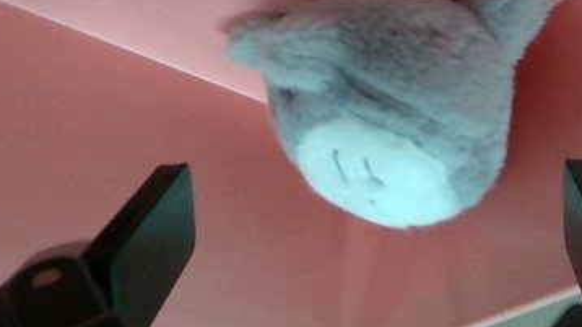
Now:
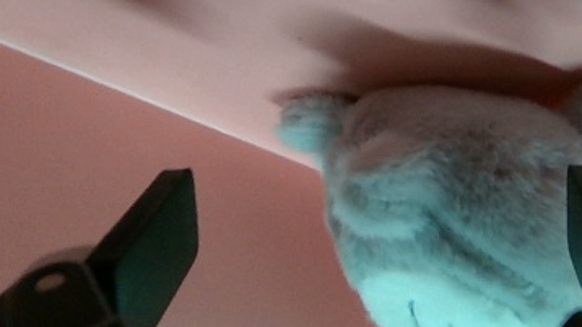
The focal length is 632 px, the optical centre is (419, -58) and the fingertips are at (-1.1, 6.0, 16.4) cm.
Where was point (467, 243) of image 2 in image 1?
[369, 86]
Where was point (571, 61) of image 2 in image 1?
out of view
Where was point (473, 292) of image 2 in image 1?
[378, 126]
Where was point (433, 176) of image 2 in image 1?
[338, 38]
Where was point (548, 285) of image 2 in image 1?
[438, 115]
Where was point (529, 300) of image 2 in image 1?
[422, 128]
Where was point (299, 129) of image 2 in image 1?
[243, 44]
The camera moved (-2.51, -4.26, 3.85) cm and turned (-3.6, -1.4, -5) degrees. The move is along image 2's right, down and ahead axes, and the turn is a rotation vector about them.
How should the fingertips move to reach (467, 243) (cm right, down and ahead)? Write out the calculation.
Match in image 1: (369, 86)
Lens distortion: small
With the camera's turn undone = (369, 86) rotated by (3.6, 1.4, 5) degrees = (375, 40)
Parallax in y = 40 - 243 = -203 px
Pixels from centre = 40 - (-58) = 98 px
Depth = (focal length * move down - pixels from centre * move ahead) / parallax = (632 * (-4.26) - 98 * 3.85) / (-203) = (-2692.32 - 377.3) / (-203) = -3069.62 / (-203) = 15.1 cm
Right of the camera = (x - centre x) * depth / focal length = (467 - 419) * 15.1 / 632 = 1.1 cm
Down from the camera = (y - centre y) * depth / focal length = (243 - (-58)) * 15.1 / 632 = 7.2 cm
From the fingertips = (right, down, depth) - fingertips = (1.1, 7.2, 15.1) - (-1.1, 6.0, 16.4) = (2.2, 1.2, -1.3) cm
Would closing now pinch that exact spot? maybe
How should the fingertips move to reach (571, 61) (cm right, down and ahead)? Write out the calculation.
Match in image 1: out of view, so can't triangulate
Depth by eye ~ 19.1 cm
Right of the camera = (x - centre x) * depth / focal length = (571 - 419) * 19.1 / 632 = 4.6 cm
Down from the camera = (y - centre y) * depth / focal length = (61 - (-58)) * 19.1 / 632 = 3.6 cm
From the fingertips = (right, down, depth) - fingertips = (4.6, 3.6, 19.1) - (-1.1, 6.0, 16.4) = (5.7, -2.4, 2.7) cm
Would closing now pinch that exact spot? no
